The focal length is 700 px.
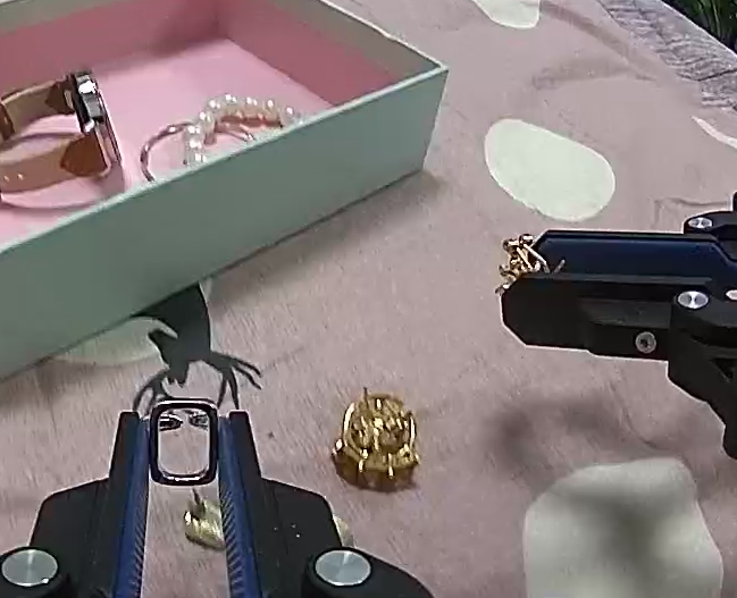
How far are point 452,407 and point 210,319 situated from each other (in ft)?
0.263

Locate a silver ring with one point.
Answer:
(183, 444)

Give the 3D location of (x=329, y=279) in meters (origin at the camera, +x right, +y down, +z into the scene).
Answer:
(-0.013, -0.007, 0.239)

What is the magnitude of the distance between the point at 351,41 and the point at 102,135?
4.62 inches

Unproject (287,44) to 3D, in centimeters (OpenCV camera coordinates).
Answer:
(-3.5, -12.0, 31.5)

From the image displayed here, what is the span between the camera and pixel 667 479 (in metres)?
0.194

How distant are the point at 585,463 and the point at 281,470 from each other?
0.298 feet

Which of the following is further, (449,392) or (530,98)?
(530,98)

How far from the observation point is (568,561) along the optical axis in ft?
0.569

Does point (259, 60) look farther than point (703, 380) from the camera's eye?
Yes

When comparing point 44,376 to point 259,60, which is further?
point 259,60

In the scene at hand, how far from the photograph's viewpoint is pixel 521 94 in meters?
0.359

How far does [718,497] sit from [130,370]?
188 mm

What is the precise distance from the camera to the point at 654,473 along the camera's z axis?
0.196 metres

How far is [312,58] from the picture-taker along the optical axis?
31.0cm

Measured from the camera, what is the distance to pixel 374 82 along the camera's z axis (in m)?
0.291

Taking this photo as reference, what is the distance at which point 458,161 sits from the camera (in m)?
0.305

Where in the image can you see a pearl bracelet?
(237, 118)

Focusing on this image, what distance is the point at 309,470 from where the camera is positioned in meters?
0.185

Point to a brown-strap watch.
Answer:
(45, 144)
